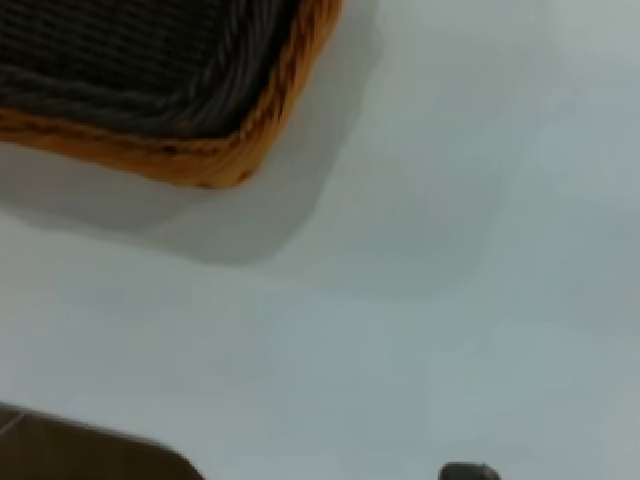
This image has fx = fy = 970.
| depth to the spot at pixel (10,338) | 47 cm |
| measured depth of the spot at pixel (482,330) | 46 cm |
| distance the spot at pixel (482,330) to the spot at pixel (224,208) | 14 cm |
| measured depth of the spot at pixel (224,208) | 48 cm |
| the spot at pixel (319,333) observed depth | 46 cm |
